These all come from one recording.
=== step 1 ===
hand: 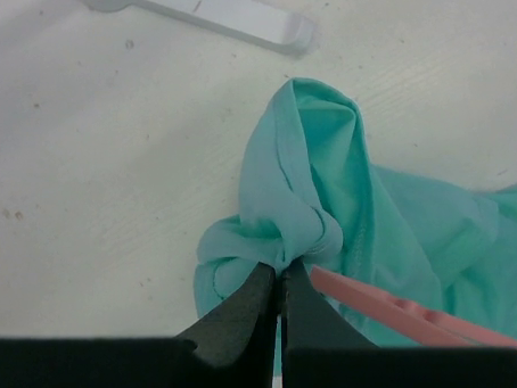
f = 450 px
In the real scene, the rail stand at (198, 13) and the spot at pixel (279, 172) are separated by 28 cm, point to point.
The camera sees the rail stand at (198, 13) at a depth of 38 cm.
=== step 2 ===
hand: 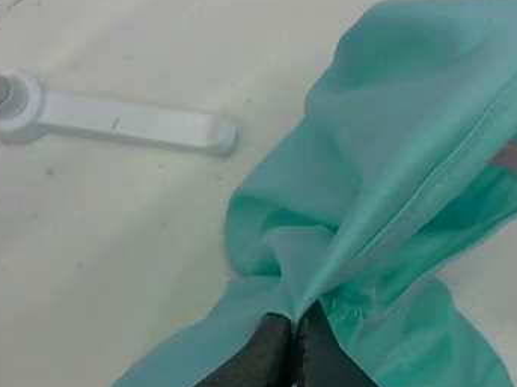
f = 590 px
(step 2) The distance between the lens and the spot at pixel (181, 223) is 50 cm.
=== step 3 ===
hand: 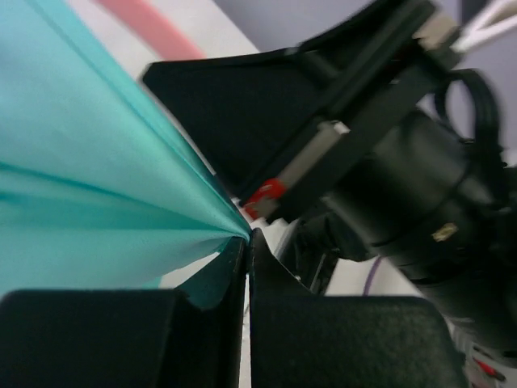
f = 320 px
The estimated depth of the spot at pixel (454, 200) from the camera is 11 cm.
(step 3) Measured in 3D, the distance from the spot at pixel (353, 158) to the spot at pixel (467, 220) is 5 cm.
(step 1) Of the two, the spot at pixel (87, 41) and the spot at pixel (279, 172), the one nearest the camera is the spot at pixel (279, 172).
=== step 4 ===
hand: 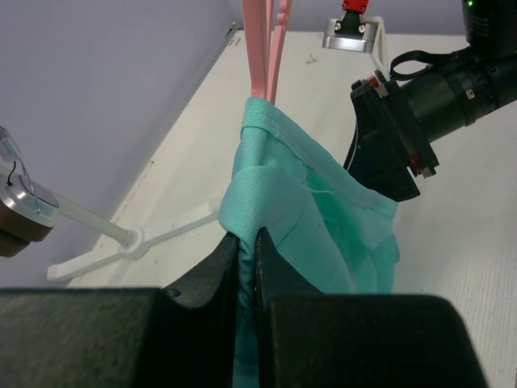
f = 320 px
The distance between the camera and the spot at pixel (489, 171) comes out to 48 cm.
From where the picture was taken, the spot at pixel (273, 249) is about 11 cm away.
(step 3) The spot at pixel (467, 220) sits 11 cm from the camera.
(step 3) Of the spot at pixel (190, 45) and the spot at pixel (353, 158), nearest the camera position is the spot at pixel (353, 158).
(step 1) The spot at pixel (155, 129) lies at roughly 41 cm from the camera.
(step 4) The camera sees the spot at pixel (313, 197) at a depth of 19 cm.
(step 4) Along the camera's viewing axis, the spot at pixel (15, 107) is 50 cm out.
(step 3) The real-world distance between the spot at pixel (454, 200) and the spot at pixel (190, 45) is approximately 13 cm.
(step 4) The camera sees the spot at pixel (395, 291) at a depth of 44 cm.
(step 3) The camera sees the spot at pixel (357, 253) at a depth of 43 cm.
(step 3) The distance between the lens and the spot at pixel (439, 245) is 12 cm.
